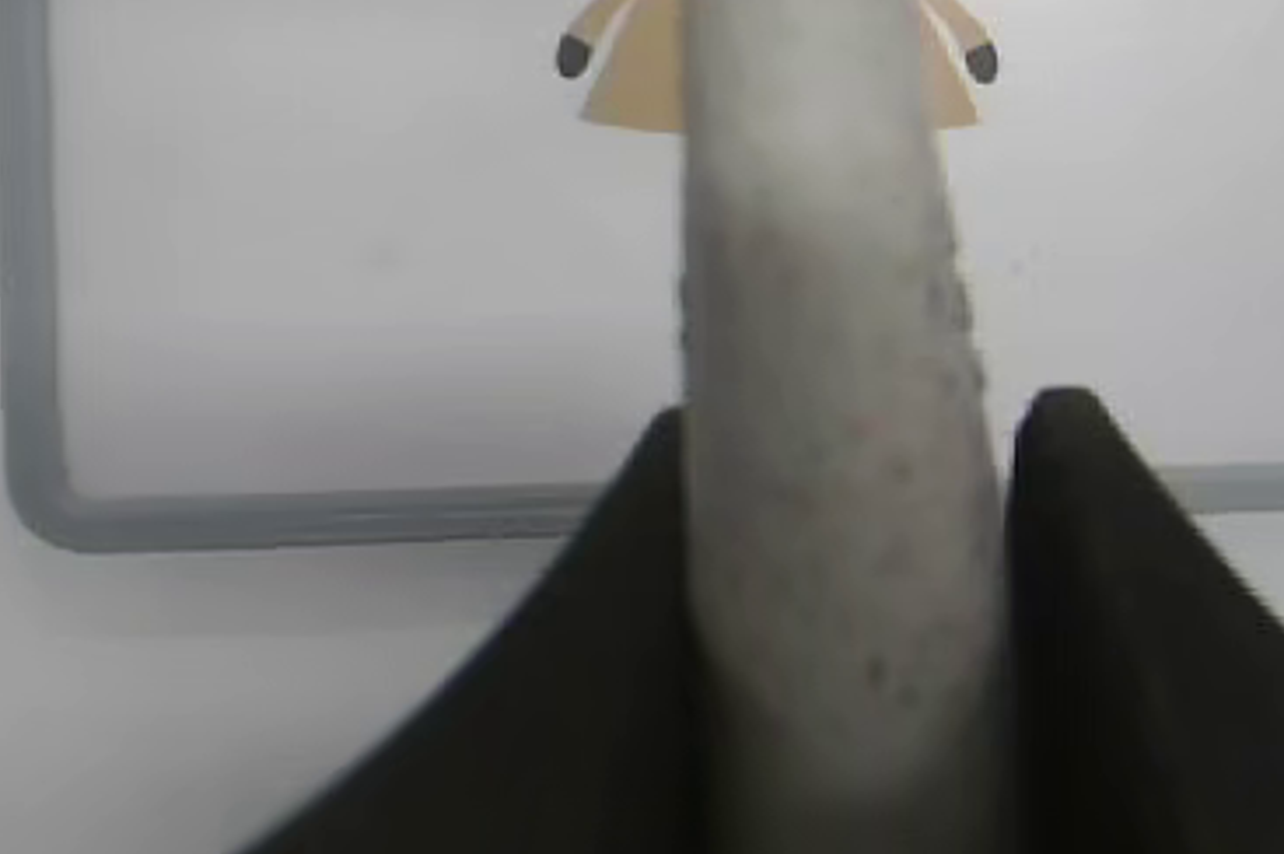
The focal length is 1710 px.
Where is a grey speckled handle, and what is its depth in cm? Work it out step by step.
Location: (848, 607)
Edge pixels: (691, 408), (981, 396)
Apparent size = sqrt((981 - 691)^2 + (408 - 396)^2) = 290 px
Actual size: about 1.6 cm
Depth = focal length * actual size / apparent size = 1710 * 1.6 / 290 = 9.4 cm
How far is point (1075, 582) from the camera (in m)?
0.093
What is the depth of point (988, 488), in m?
0.096
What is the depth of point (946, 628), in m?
0.090
